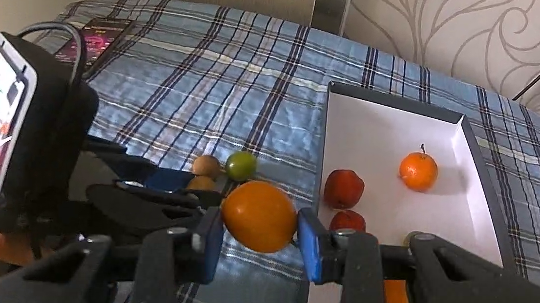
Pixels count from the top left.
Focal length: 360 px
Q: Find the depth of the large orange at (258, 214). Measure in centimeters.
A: About 12.8 cm.
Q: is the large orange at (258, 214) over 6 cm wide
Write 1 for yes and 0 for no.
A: 0
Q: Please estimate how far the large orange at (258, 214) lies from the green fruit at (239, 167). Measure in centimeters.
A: Just about 18.4 cm.
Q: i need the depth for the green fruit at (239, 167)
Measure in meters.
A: About 0.312 m from the camera.
